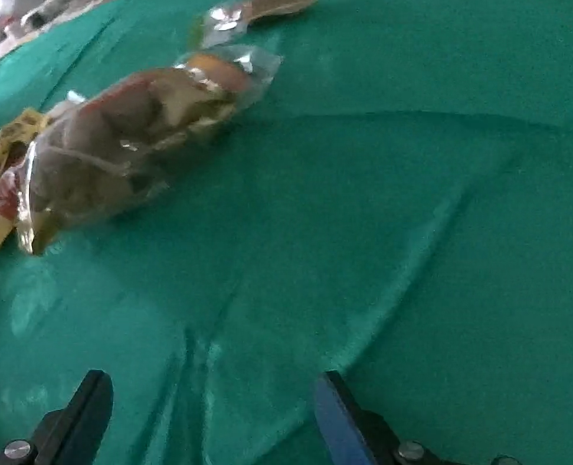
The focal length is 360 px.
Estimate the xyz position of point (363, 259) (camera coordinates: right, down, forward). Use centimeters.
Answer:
(3.2, 1.0, 14.8)

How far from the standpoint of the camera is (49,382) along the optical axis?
137 millimetres

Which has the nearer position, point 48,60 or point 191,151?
point 191,151

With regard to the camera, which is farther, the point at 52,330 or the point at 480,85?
the point at 480,85

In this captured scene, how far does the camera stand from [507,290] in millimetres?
130

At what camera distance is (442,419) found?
109 mm

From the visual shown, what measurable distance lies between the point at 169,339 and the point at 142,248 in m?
0.052

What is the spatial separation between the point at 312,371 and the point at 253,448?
3.6 cm

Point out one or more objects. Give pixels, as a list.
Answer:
- clear bag (131, 140)

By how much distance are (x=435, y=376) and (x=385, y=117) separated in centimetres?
13.3

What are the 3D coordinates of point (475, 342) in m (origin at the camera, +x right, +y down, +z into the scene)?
(0.074, 0.038, 0.122)

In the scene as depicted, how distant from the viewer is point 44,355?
0.479 ft

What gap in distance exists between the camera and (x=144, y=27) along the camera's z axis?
33.0cm

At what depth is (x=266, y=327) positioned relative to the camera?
139 millimetres

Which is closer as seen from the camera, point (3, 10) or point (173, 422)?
point (173, 422)

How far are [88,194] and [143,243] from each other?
0.122 feet

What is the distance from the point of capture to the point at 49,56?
380 millimetres

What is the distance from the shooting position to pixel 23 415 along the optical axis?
12.9 centimetres
